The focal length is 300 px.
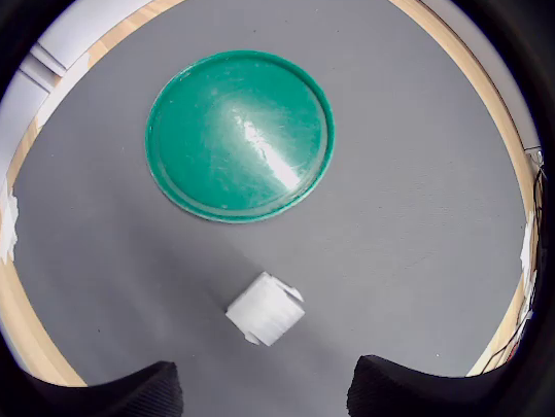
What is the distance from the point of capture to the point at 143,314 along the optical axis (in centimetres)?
11.8

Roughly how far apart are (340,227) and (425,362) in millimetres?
116

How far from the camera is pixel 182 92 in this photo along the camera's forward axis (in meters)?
0.123

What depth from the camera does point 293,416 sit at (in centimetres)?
12.1

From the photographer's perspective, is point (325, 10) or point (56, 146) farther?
point (325, 10)

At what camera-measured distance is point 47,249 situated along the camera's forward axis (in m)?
0.113

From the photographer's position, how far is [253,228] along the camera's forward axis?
126 millimetres

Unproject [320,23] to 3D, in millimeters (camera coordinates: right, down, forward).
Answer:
(29, -116, 138)

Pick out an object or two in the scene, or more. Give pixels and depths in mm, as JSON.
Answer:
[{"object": "terminal", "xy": [266, 309], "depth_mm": 114}, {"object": "lid", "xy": [238, 135], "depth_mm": 125}]

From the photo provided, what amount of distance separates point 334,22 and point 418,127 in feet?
0.279

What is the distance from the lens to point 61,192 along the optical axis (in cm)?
11.7

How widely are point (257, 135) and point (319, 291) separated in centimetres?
7.5

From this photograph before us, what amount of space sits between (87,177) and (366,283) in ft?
0.495

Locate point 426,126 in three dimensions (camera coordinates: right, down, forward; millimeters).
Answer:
(89, -49, 139)

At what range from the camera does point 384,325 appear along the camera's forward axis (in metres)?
0.128

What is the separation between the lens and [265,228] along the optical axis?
0.126 meters
